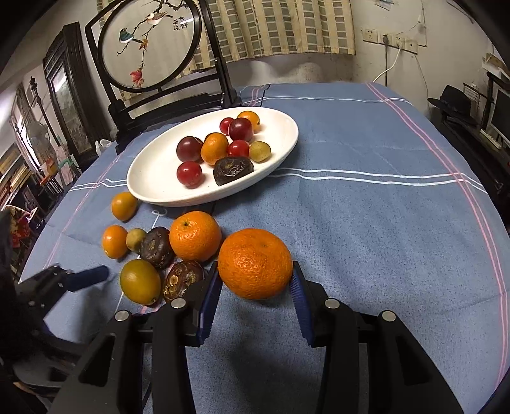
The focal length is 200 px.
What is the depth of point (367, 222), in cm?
15.8
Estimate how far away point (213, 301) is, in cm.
9.1
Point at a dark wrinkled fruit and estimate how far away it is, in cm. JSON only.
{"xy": [229, 168], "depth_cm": 20.0}
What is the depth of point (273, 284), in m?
0.10
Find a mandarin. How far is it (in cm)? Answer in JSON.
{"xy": [254, 259], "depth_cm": 10.1}
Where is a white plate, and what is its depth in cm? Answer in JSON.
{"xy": [153, 182], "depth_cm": 25.5}
